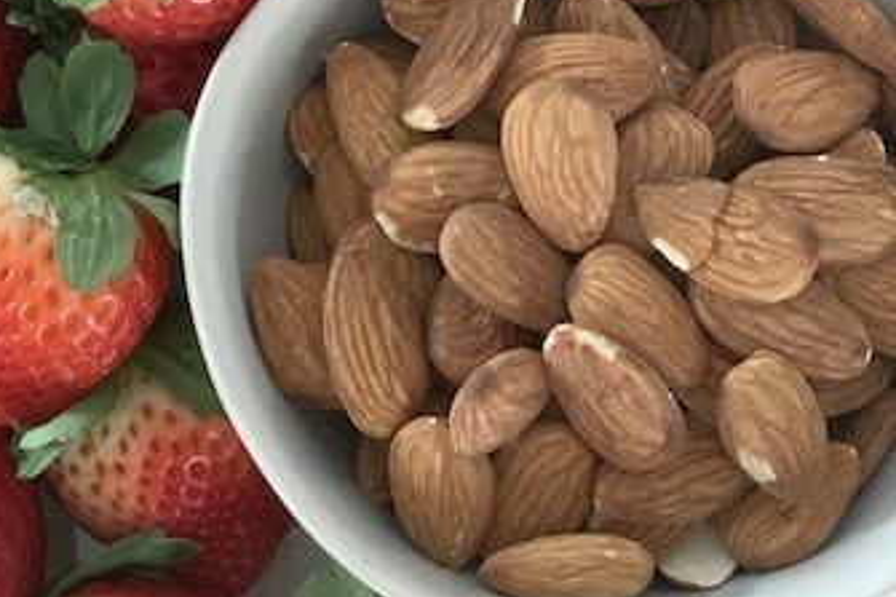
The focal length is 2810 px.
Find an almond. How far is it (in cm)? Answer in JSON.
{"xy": [373, 341], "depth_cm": 34.0}
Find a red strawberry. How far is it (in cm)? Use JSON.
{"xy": [46, 242], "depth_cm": 34.5}
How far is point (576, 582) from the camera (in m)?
0.341
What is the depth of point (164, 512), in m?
0.372
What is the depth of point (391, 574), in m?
0.336
